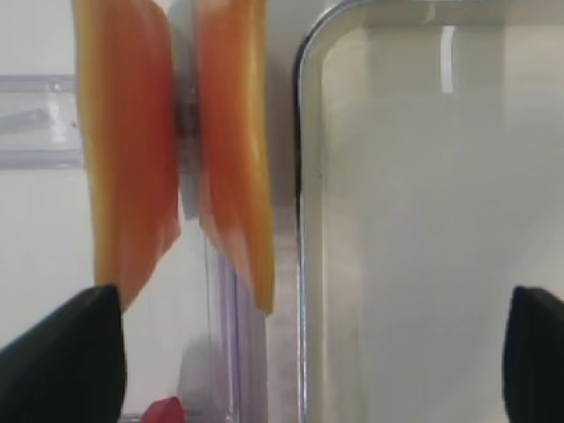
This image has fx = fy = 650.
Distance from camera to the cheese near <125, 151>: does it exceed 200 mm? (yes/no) no
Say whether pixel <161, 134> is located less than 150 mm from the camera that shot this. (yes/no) no
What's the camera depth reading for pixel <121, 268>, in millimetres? 158 mm
